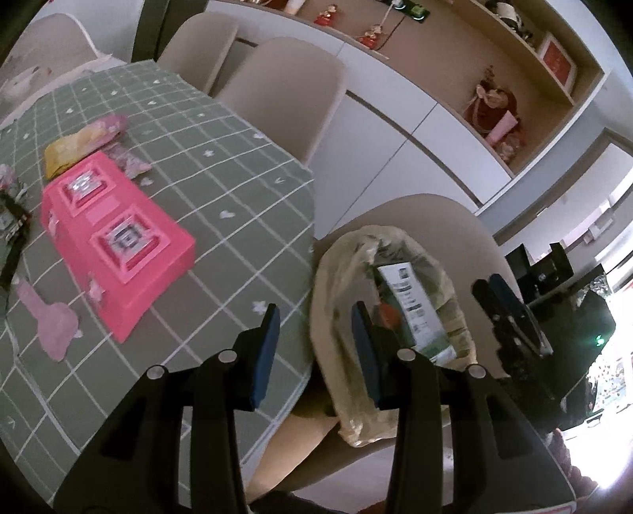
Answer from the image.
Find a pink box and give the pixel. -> 115,233
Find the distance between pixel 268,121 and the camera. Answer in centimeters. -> 75.0cm
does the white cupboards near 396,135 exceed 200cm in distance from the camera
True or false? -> false
